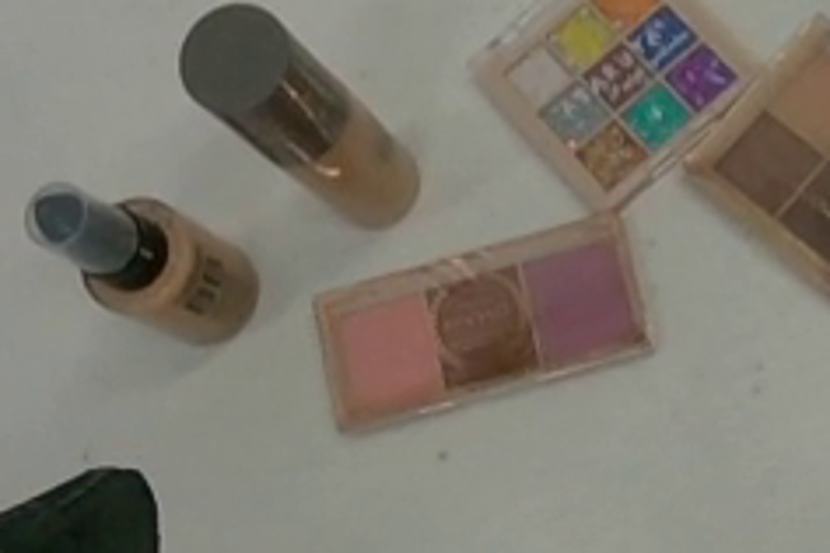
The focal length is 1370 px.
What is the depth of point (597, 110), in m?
0.447
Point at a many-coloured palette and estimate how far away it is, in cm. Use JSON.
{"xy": [614, 68], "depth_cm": 44.7}
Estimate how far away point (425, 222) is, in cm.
45.5
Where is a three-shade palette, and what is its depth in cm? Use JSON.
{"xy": [537, 309], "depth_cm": 43.5}
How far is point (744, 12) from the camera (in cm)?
45.1
